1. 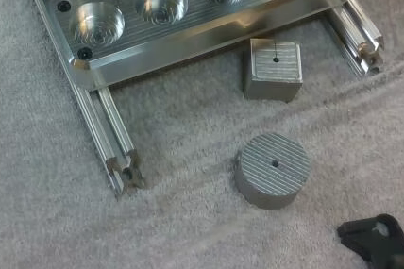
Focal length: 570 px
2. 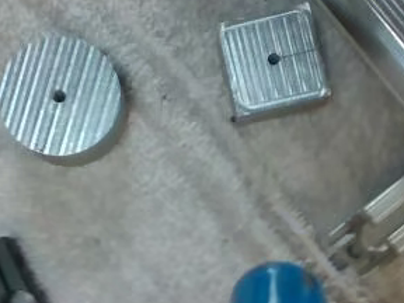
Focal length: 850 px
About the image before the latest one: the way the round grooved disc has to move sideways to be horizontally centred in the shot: left.
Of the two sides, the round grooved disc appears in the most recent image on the left.
